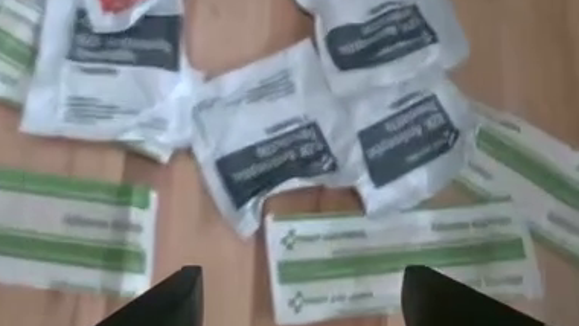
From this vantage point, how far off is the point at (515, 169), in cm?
18 centimeters.
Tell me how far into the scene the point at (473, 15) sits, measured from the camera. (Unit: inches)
8 inches.
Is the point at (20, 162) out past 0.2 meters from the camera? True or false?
False.
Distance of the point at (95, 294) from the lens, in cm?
14 centimeters.
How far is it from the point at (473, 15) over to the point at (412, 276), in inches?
5 inches.
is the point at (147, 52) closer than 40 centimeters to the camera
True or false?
True.
